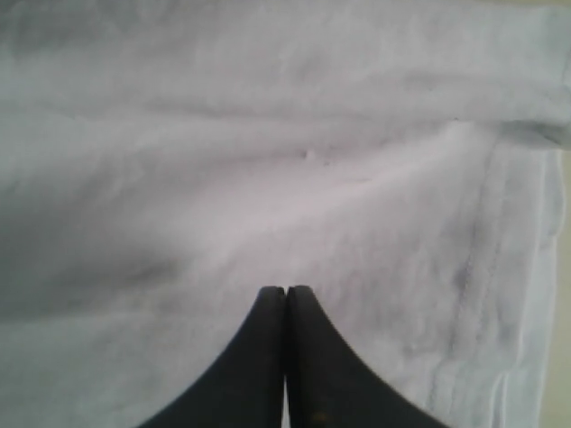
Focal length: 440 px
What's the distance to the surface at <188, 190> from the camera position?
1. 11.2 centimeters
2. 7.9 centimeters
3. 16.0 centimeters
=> 3.
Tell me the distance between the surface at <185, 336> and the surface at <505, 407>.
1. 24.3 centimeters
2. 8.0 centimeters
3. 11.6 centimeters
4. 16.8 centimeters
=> 3.
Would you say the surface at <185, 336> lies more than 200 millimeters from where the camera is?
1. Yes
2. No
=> 2.
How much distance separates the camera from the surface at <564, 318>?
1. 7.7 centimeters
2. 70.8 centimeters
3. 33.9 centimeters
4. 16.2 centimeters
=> 4.
